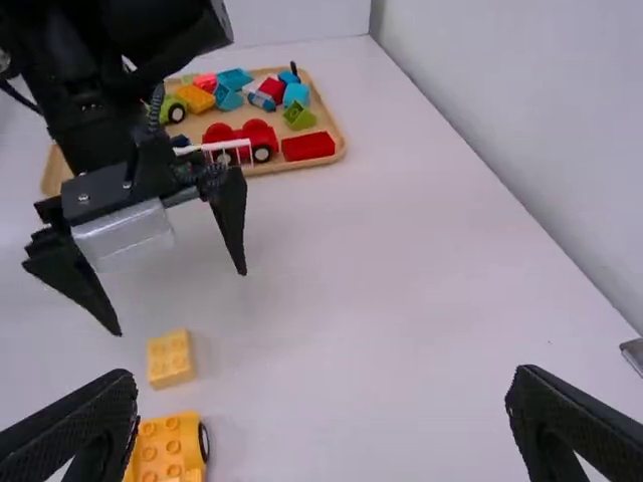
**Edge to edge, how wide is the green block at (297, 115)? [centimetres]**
4 cm

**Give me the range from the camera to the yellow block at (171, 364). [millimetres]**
314 mm

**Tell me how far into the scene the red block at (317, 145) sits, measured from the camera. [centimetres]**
51 cm

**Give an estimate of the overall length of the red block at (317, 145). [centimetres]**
7 cm

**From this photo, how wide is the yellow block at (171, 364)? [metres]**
0.03 m

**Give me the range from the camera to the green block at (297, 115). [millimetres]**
559 mm

